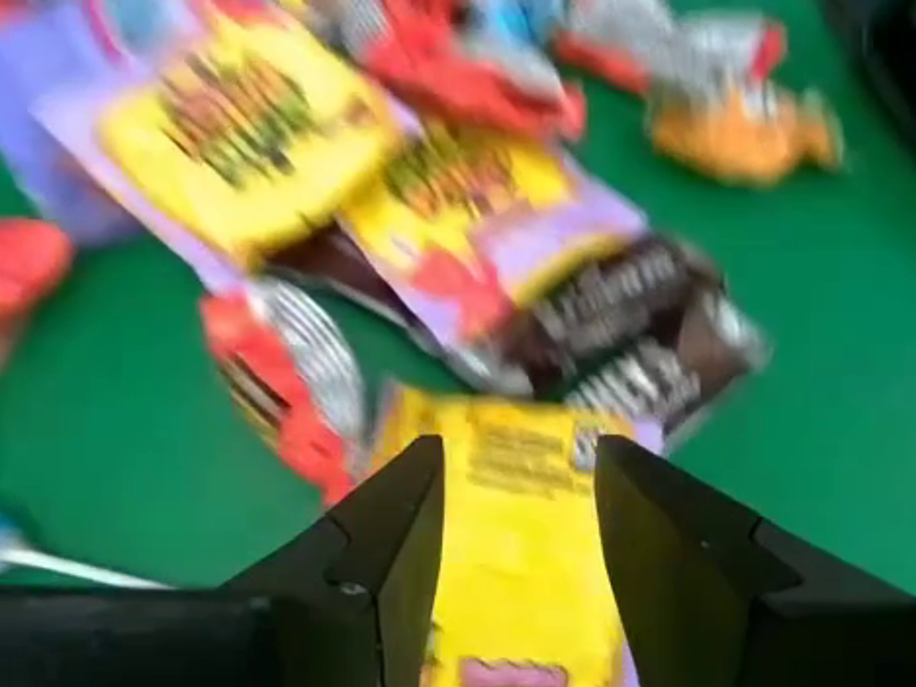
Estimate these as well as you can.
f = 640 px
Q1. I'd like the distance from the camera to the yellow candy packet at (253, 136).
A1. 0.175 m from the camera.

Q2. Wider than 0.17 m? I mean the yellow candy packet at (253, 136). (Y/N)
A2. N

